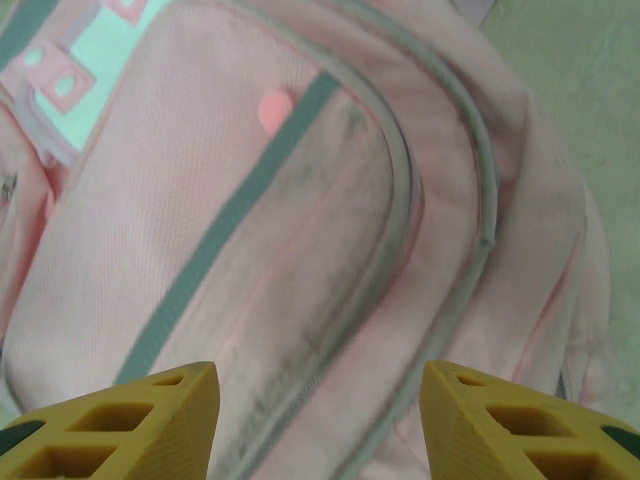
camera to pixel column 436, row 273 distance pls
In cm, please.
13.8 centimeters.
From this vantage point, how far off is pixel column 67, row 267? In cm, please.
17.3 centimeters.
Depth-wise, which is further back, pixel column 231, row 34 or pixel column 548, row 415?
Pixel column 231, row 34.
Depth of pixel column 440, row 438 from the viewer? In cm, please.
8.0 centimeters.
Need depth of pixel column 49, row 167 from the camera. In cm, please.
20.2 centimeters.
